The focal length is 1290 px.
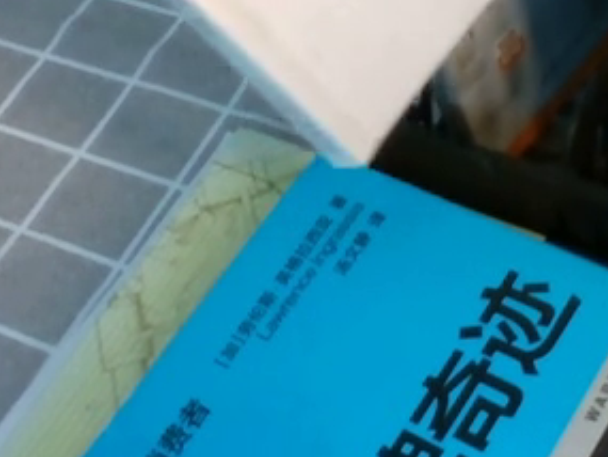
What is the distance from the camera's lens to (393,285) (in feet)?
1.156

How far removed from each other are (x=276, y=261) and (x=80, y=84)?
215 millimetres

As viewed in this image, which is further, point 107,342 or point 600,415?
point 107,342

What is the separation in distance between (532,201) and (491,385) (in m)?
0.064

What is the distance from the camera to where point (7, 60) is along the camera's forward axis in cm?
57.1

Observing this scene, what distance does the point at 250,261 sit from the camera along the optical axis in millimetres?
369

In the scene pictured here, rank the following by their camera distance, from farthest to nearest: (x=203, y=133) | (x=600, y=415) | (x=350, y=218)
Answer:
1. (x=203, y=133)
2. (x=350, y=218)
3. (x=600, y=415)

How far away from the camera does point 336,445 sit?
0.332m

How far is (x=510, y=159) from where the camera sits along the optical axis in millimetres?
373

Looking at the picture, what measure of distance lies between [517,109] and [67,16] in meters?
0.216

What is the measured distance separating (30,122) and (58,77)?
2.3 cm

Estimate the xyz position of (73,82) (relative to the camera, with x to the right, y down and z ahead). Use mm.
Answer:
(-95, -61, 554)

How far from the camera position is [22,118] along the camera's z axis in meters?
0.551

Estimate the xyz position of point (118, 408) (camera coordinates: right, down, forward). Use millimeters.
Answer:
(-50, 49, 359)

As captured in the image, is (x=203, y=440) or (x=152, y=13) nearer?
(x=203, y=440)

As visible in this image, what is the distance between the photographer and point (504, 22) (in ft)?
1.453

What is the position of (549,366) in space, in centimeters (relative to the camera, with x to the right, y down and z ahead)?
(6.2, 3.5, 32.6)

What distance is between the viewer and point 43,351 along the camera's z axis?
480mm

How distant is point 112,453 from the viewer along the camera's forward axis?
0.350 meters

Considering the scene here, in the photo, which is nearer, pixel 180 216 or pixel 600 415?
pixel 600 415

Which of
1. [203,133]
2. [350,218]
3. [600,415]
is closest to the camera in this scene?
[600,415]

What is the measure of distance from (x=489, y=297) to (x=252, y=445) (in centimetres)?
7.3
